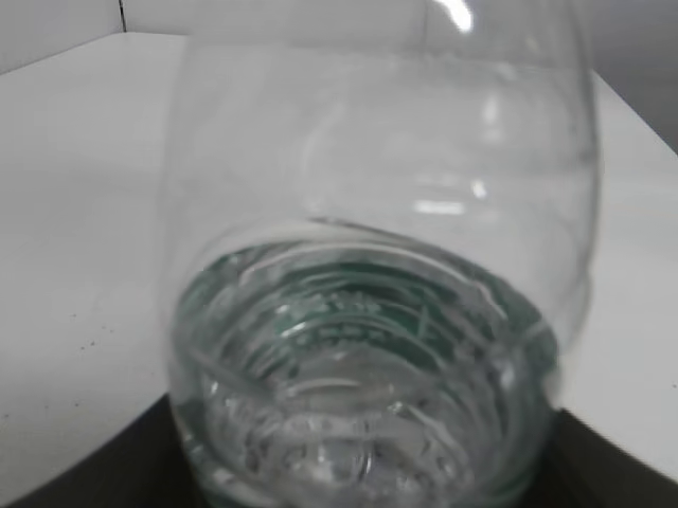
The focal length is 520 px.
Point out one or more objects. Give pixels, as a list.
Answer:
- bottle (371,266)

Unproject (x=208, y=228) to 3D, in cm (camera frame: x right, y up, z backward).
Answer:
(-7.1, 0.5, -28.2)

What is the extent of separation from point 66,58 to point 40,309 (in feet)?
1.353

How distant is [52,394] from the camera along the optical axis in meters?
0.184

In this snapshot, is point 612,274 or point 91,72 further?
point 91,72

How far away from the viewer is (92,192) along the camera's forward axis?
308 mm

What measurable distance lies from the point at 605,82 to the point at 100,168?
1.614 ft

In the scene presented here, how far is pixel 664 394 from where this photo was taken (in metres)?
0.197

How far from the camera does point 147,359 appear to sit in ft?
0.655

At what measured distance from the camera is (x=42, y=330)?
210 mm

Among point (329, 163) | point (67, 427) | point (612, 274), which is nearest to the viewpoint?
point (67, 427)

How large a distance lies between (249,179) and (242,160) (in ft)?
0.094

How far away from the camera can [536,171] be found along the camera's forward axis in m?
0.361

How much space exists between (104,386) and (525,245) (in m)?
0.213

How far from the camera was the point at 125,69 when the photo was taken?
1.694 feet

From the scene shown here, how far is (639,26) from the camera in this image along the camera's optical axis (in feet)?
1.841

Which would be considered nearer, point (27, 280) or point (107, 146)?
point (27, 280)

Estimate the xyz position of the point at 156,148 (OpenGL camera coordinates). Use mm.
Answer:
(-127, 61, -364)
